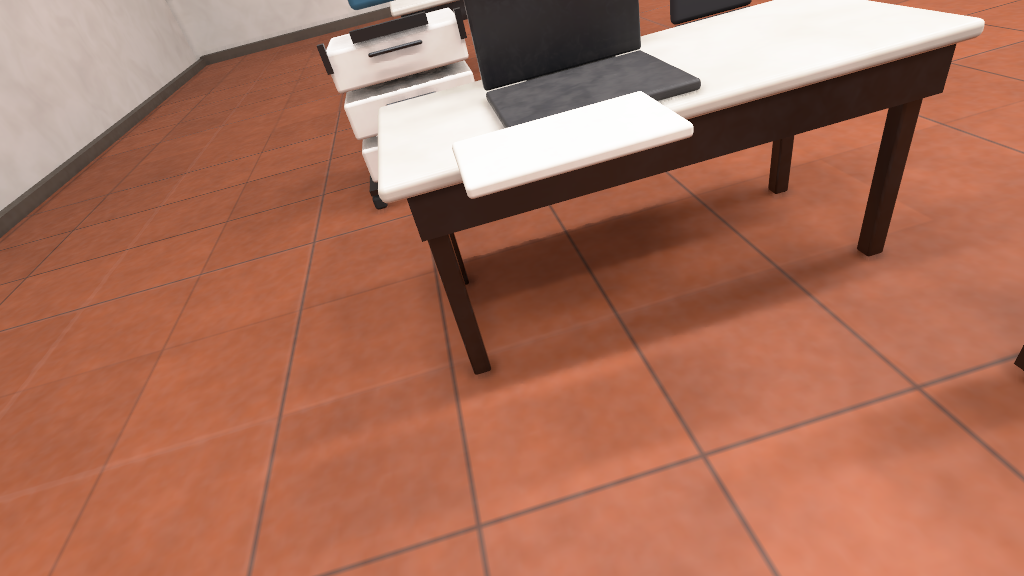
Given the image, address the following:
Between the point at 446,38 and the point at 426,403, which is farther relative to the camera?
the point at 446,38

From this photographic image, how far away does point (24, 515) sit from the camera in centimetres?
165.5

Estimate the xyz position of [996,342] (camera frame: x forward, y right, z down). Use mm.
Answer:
(1443, 1325, 149)

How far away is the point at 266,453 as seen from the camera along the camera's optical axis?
165.7 centimetres

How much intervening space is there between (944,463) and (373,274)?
2.04 m

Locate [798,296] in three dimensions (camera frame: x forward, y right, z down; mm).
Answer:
(1733, 940, 28)

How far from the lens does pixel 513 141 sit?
110.1 centimetres

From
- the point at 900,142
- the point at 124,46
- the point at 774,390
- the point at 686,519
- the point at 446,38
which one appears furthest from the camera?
the point at 124,46

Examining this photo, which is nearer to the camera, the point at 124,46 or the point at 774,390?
the point at 774,390

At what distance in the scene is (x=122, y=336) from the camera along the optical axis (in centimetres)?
238.7

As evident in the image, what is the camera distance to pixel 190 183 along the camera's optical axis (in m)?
3.91

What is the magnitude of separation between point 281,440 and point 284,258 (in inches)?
48.85

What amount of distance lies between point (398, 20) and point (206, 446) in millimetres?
1934

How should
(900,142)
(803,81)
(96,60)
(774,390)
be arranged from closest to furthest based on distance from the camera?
(803,81) < (774,390) < (900,142) < (96,60)

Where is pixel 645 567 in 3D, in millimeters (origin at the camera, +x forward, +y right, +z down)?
(1168, 295, 618)

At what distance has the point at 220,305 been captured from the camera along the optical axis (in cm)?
242.9

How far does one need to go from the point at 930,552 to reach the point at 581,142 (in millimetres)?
1097

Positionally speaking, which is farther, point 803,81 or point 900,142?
point 900,142

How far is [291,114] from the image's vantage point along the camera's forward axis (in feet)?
16.11

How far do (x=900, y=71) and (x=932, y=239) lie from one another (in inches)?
28.74

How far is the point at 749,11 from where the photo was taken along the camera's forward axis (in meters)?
1.82

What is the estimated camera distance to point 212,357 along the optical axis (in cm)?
212.0

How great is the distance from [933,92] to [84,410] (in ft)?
9.89
